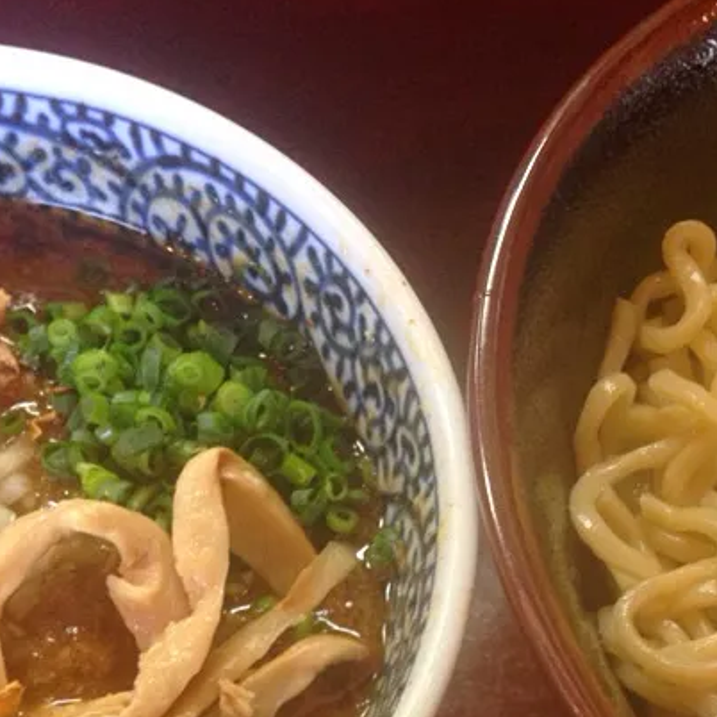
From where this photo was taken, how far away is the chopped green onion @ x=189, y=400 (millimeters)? 281 mm
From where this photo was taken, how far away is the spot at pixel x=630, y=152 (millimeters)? 263 mm
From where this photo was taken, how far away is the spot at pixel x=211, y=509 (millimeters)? 265 mm
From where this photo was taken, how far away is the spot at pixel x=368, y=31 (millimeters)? 323 mm
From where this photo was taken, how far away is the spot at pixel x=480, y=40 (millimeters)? 323 mm
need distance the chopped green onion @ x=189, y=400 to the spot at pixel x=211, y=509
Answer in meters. 0.024 m
